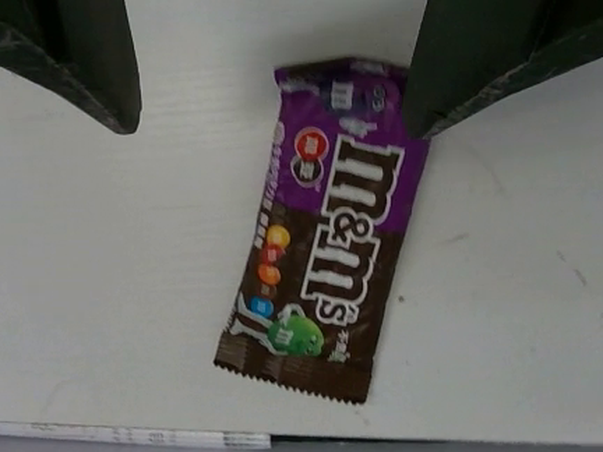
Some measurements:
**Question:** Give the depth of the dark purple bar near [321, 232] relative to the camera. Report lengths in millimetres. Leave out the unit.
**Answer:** 200

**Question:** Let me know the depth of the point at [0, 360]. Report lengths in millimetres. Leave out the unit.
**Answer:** 254

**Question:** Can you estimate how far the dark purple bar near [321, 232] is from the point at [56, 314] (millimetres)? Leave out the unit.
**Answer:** 131

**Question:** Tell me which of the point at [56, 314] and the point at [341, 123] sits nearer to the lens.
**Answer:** point at [341, 123]

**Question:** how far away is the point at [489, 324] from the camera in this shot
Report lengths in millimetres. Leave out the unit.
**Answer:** 211

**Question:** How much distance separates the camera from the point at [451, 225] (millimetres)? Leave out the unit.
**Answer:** 204

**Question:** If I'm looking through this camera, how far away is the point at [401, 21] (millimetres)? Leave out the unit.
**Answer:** 189

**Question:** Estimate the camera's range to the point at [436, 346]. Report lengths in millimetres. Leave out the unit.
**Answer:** 217

